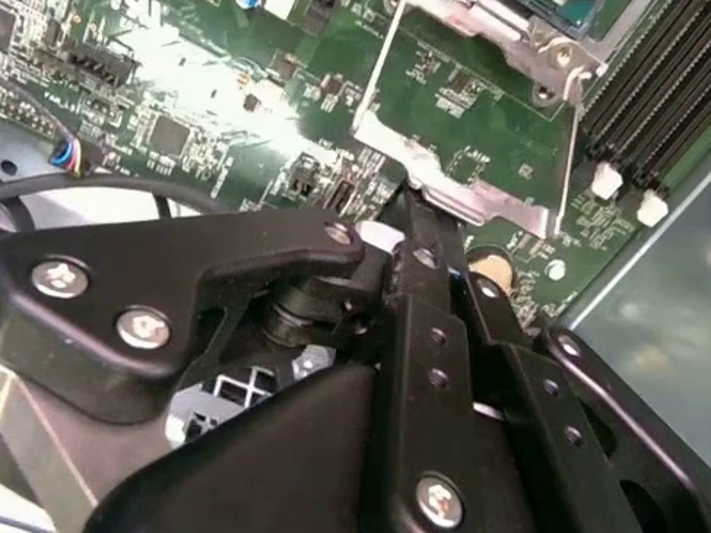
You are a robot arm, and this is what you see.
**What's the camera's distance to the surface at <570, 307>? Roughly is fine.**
About 0.23m.

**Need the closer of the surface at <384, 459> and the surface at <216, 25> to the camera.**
The surface at <384, 459>.

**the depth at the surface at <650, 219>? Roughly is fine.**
About 0.19m.

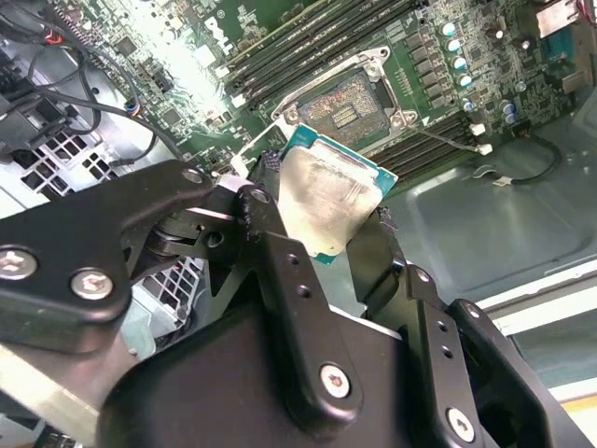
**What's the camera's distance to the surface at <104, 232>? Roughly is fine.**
About 0.07m.

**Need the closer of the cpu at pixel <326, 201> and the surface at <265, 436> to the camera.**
The surface at <265, 436>.

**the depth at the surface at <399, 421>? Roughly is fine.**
About 0.07m.

